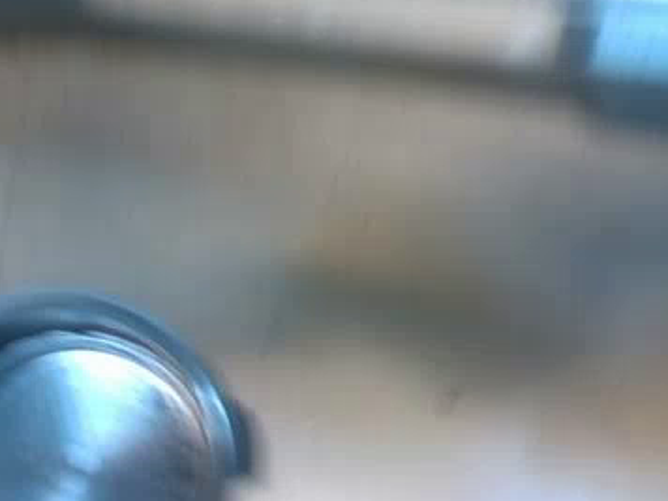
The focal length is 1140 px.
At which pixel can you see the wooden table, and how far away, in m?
[515,434], 0.298 m

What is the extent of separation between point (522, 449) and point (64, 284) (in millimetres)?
145

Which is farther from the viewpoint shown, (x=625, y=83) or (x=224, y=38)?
(x=224, y=38)

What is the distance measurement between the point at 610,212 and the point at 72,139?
16.0 cm

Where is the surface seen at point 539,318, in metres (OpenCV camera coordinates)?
(0.053, 0.017, 0.297)

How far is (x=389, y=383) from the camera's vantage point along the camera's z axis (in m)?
0.309

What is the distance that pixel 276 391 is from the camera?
32.0 centimetres

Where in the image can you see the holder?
(45, 473)

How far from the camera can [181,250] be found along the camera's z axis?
0.332 meters

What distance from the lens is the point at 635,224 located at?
11.44 inches

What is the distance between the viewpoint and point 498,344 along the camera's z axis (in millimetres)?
301

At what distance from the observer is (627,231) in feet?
0.955

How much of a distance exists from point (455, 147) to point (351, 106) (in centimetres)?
3.1

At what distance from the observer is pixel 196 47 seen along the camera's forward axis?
333mm

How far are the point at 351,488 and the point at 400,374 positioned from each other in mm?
34

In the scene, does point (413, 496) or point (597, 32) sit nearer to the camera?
point (597, 32)

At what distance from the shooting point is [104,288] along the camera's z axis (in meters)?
0.340

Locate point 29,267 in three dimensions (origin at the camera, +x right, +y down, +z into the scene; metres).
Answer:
(-0.094, 0.005, 0.349)

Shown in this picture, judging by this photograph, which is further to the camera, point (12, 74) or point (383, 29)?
point (12, 74)
